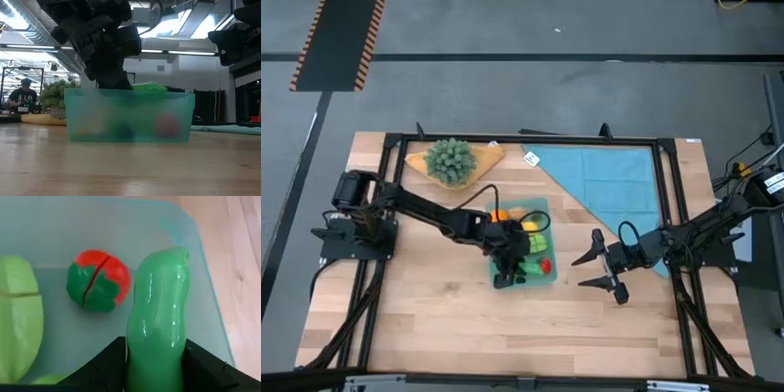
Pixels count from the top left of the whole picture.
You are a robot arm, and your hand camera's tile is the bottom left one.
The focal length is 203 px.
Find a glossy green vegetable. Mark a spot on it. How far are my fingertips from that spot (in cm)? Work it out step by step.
Where the fingertips would meet: at (149, 345), depth ≈ 11.0 cm
Glossy green vegetable: at (156, 308), depth ≈ 8.3 cm
Forward = object depth - fingertip depth = 8.3 - 11.0 = -2.7 cm
Right of the fingertips ≈ 0.1 cm
Down from the fingertips ≈ -2.0 cm
Straight-line distance = √(forward² + right² + down²) = √((-2.7)² + 0.1² + (-2.0)²) = 3.4 cm
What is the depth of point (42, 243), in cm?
16.4
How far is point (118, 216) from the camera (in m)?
0.20
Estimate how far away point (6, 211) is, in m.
0.16
